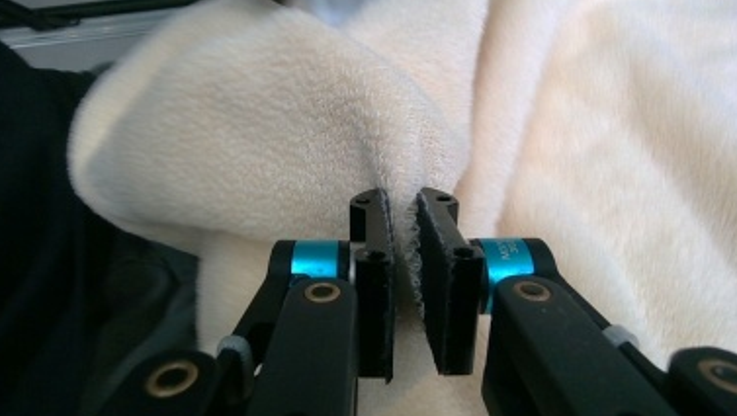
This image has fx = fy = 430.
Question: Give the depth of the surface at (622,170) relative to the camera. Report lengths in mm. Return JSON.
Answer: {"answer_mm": 158}

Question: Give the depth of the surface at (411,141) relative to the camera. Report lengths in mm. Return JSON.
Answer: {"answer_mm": 123}

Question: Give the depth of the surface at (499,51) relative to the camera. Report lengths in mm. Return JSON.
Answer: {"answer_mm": 188}

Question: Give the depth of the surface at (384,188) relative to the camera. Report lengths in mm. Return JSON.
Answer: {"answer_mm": 117}

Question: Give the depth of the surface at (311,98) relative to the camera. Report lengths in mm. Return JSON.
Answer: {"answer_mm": 121}

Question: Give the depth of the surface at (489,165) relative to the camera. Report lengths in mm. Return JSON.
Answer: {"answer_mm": 160}

